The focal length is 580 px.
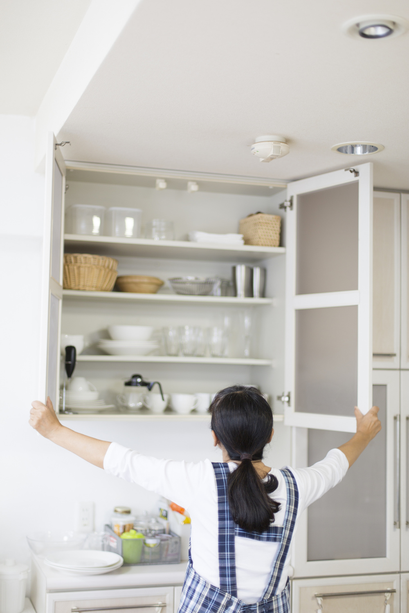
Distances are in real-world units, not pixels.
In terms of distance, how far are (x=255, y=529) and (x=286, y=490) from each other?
6.1 inches

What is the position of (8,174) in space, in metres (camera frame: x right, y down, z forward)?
(-0.89, -0.60, 2.65)

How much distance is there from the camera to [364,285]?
2357 mm

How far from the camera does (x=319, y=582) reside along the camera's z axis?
2631mm

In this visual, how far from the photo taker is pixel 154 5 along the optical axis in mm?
1324

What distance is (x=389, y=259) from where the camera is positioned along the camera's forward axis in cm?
284

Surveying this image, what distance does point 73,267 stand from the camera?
2.55m

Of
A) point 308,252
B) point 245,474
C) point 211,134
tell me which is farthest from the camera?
point 308,252

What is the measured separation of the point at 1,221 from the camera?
2.62 m

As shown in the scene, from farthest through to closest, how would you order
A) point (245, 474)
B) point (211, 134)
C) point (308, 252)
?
point (308, 252) > point (211, 134) > point (245, 474)

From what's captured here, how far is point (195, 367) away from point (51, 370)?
3.28 feet

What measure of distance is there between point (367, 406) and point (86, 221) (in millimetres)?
1439

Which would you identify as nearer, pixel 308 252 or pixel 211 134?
pixel 211 134

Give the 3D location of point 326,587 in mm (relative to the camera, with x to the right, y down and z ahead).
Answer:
(548, 1267, 2631)

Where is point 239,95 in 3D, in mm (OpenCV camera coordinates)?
(108, -645, 1787)

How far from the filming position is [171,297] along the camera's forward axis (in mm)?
2678

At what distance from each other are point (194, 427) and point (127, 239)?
1.00 metres

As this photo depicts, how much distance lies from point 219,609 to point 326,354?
126cm

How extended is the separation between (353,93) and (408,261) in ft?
4.31

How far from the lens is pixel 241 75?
1649mm

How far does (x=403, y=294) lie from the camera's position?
284 centimetres

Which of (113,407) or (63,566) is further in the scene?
(113,407)
